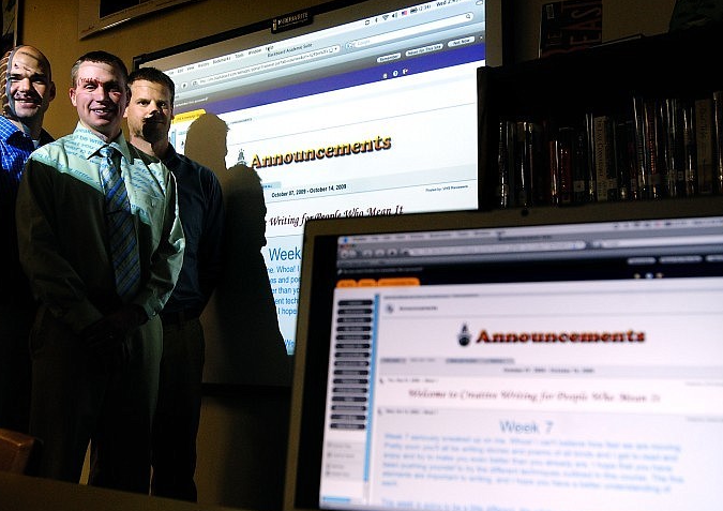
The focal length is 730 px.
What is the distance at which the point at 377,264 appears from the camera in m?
0.68

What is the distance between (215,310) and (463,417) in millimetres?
2152

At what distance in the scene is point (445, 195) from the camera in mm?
2125

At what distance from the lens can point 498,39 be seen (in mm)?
2064

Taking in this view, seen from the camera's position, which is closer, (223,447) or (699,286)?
(699,286)

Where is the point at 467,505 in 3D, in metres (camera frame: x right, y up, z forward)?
(0.09, -0.20, 0.59)

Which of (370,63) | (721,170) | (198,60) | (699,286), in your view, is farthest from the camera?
(198,60)

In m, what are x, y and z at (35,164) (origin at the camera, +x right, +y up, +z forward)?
(-0.97, 0.27, 2.16)

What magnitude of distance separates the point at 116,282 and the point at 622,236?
1.78 meters

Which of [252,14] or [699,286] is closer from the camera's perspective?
[699,286]

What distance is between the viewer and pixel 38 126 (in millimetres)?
2659

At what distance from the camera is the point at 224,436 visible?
2656 millimetres

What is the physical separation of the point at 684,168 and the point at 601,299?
1006mm

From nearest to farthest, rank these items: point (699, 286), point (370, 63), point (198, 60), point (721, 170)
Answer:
point (699, 286)
point (721, 170)
point (370, 63)
point (198, 60)

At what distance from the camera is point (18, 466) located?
115 centimetres

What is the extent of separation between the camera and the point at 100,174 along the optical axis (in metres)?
2.20

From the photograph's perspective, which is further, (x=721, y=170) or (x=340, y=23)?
(x=340, y=23)

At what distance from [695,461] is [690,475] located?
0.01 meters

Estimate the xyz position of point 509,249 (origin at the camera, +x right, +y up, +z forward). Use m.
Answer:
(0.13, 0.01, 0.63)

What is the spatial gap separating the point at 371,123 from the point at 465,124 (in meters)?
0.33

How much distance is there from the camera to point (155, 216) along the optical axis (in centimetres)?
227

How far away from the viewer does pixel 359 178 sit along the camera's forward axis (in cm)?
232

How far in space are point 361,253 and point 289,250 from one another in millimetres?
1829
